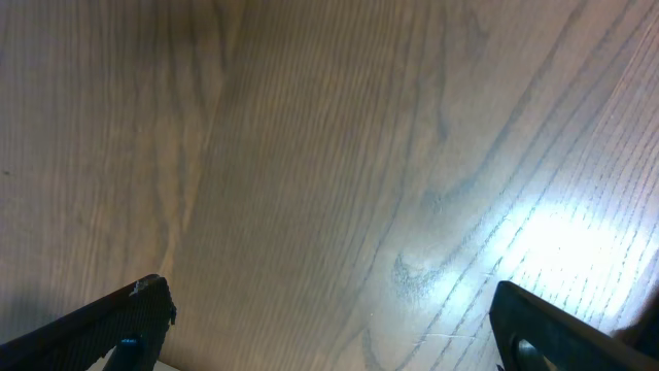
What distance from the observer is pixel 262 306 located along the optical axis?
30.3 centimetres

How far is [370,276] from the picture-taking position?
11.24 inches

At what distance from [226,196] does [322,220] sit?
0.279 feet

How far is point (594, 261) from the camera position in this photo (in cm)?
26.4

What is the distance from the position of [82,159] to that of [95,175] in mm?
18

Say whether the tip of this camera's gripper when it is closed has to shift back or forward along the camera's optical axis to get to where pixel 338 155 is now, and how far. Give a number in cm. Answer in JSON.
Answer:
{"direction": "forward", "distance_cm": 17.2}

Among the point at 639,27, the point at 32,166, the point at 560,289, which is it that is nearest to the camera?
the point at 639,27

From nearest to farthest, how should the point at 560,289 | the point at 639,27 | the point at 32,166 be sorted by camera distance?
the point at 639,27 < the point at 560,289 < the point at 32,166

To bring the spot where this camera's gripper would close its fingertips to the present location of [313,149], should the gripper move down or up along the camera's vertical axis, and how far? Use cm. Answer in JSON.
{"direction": "up", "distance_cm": 6.2}

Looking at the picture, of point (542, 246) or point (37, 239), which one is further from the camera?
point (37, 239)

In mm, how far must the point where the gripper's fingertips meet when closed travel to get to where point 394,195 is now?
184

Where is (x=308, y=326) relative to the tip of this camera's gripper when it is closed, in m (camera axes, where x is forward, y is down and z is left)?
(0.207, 0.094, 0.016)

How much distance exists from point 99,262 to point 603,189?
435mm

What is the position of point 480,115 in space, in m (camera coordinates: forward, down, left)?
(0.250, -0.051, -0.116)

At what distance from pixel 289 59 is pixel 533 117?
7.41 inches

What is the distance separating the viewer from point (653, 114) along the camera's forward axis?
23.8cm

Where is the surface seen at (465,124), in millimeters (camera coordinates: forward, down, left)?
(252, -45, -106)

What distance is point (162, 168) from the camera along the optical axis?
28.5cm

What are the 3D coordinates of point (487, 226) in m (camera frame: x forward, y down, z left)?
(0.266, 0.034, -0.129)

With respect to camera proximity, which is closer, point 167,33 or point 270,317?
point 167,33

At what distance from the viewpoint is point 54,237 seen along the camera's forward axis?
1.023 feet

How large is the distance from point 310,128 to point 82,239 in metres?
0.239

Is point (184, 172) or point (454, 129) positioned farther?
point (184, 172)

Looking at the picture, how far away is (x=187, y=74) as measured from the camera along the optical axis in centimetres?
26.6

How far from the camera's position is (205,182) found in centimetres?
28.4

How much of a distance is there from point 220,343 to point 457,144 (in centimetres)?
27.8

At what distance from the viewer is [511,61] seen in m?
0.240
